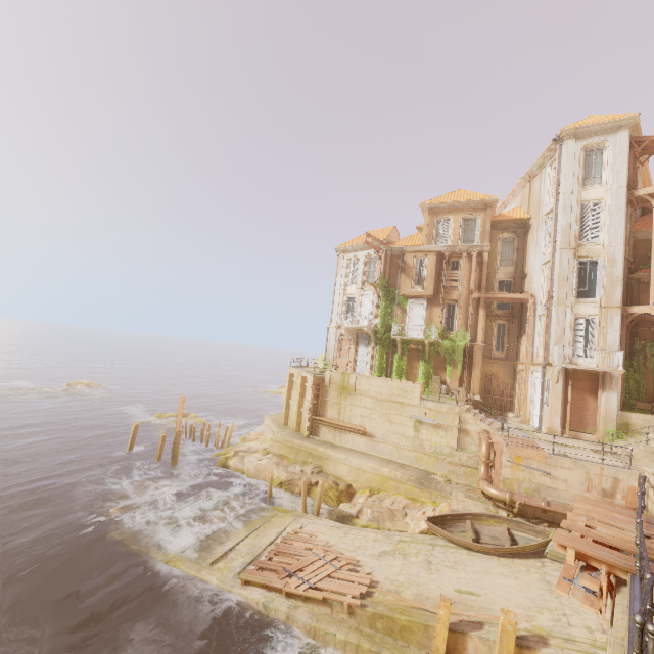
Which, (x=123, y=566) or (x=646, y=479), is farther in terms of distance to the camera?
(x=123, y=566)

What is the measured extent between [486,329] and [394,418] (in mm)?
11983

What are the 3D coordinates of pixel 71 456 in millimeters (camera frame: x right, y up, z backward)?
(-21307, -10760, -27219)

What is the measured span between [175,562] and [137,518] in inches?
213

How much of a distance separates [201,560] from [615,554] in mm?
15450

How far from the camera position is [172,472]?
2508 cm

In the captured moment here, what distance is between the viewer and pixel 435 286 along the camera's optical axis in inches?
1124

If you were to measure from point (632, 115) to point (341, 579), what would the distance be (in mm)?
30976

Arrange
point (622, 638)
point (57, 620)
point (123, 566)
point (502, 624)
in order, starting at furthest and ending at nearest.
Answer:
point (123, 566), point (57, 620), point (502, 624), point (622, 638)

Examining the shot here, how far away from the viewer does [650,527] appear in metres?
7.50

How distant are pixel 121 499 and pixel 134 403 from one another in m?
33.3

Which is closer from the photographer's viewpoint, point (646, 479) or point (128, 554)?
point (646, 479)

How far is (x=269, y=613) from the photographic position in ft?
40.3

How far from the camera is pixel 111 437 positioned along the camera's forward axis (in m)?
32.8

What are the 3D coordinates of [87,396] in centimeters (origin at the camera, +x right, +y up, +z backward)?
(-3501, -1023, -4778)

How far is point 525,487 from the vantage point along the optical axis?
1652 cm

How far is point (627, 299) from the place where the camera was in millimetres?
22578

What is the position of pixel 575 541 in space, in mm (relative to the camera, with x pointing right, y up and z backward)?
(4943, -4253, -6496)

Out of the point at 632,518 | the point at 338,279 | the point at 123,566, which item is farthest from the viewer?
the point at 338,279

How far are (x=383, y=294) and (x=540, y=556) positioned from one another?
21.0 m

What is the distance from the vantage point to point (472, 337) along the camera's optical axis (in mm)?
27234

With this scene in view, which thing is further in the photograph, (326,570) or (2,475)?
(2,475)

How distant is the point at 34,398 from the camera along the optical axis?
4500 centimetres
